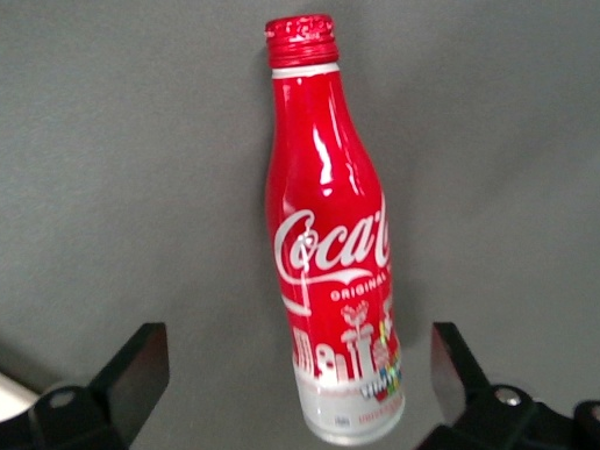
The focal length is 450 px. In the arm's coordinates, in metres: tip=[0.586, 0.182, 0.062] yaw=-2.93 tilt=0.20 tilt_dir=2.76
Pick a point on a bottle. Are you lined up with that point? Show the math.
Bottle: at (329, 248)
Where the gripper would land: (288, 296)
Error right in the image ≈ 0.015 m
Error up in the image ≈ 0.022 m
Image right, in the arm's axes = (cos(yaw), sin(yaw)) = (cos(-2.93), sin(-2.93)) = (-0.978, -0.210)
Image up, in the arm's axes = (-sin(yaw), cos(yaw)) = (0.210, -0.978)
Move = error right · image right + error up · image up = 0.015 · (-0.978, -0.210) + 0.022 · (0.210, -0.978) = (-0.010, -0.025) m
New position = tip + move = (0.586, 0.182) + (-0.010, -0.025) = (0.576, 0.157) m
Distance to move = √((-0.010)² + (-0.025)²) = 0.027 m
Lined up (within 0.02 m)? 0.027 ≥ 0.02, so no
